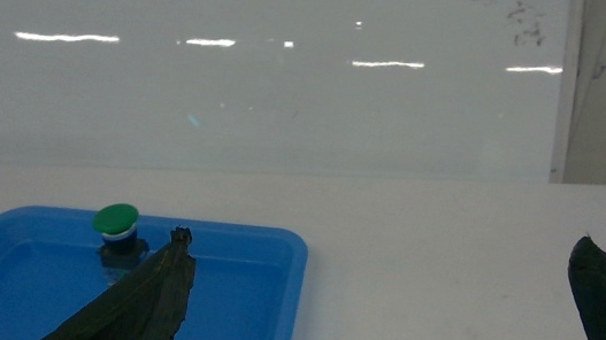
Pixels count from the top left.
**Question:** Is it false that the green button at <116, 218> sits right of the photo's centre?
**Answer:** yes

**Question:** Would lifting the green button at <116, 218> straight up in the picture leave it on the left side of the image?
**Answer:** yes

**Question:** Gust hitting the blue tray at <32, 270> on its outward-facing side: would it move right or left in the photo?
**Answer:** right

**Question:** To centre the blue tray at <32, 270> in a zoomed-in view, which direction should the image itself be dragged, right or left?
**Answer:** right

